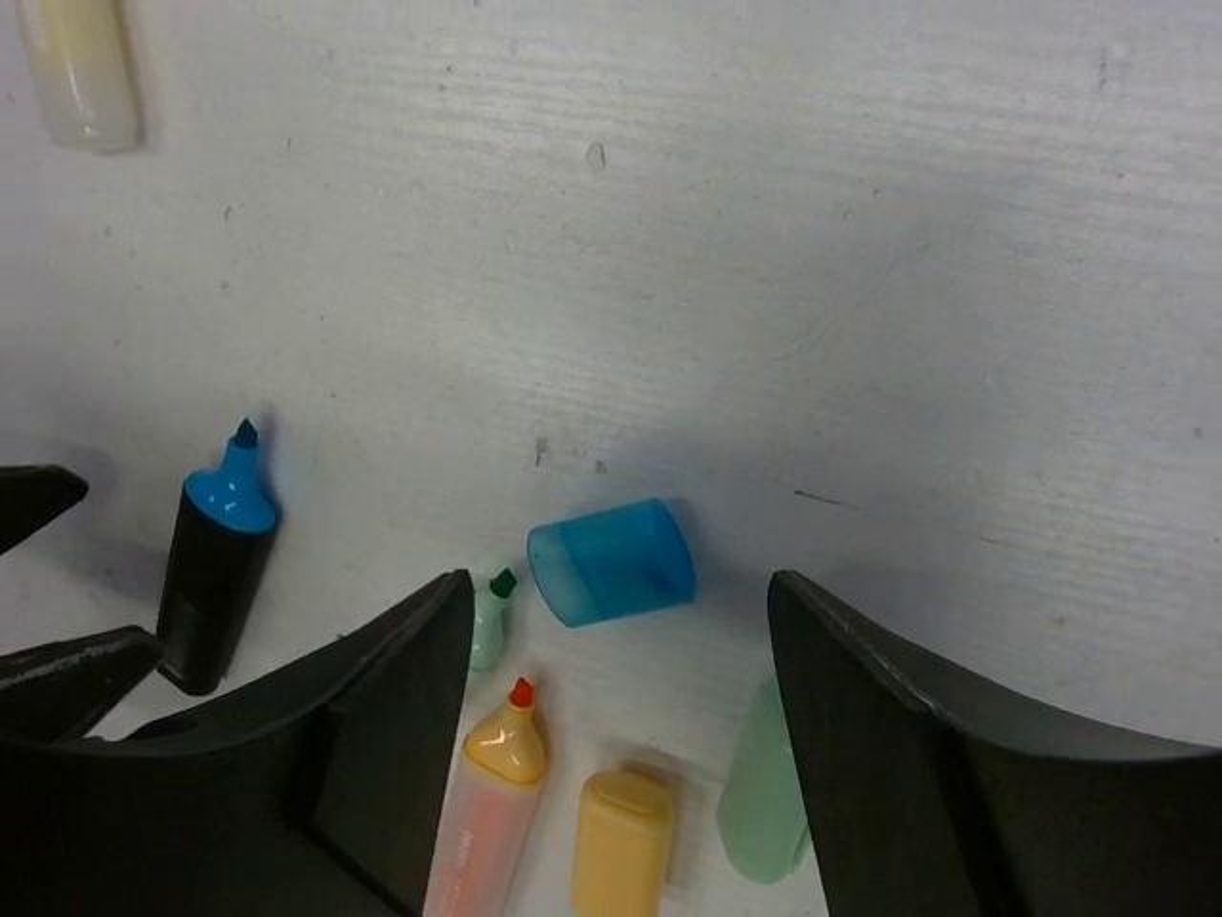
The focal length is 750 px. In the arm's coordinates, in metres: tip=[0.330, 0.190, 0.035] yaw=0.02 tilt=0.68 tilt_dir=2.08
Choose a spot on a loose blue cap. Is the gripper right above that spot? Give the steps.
Loose blue cap: pixel (610, 562)
Where the gripper would land: (632, 547)
Offset right in the picture ~ -0.005 m
Offset up in the picture ~ -0.004 m
Picture right, in the arm's axes = (cos(yaw), sin(yaw)) = (cos(0.02), sin(0.02)) = (1.000, 0.020)
Picture up, in the arm's axes = (-sin(yaw), cos(yaw)) = (-0.020, 1.000)
Move = offset right * picture right + offset up * picture up = -0.005 * (1.000, 0.020) + (-0.004) * (-0.020, 1.000) = (-0.005, -0.004) m
Target = tip + move = (0.330, 0.190) + (-0.005, -0.004) = (0.325, 0.186) m
Length of the move = sqrt((-0.005)**2 + (-0.004)**2) = 0.006 m
Lined up (within 0.02 m)? 0.006 < 0.02, so yes
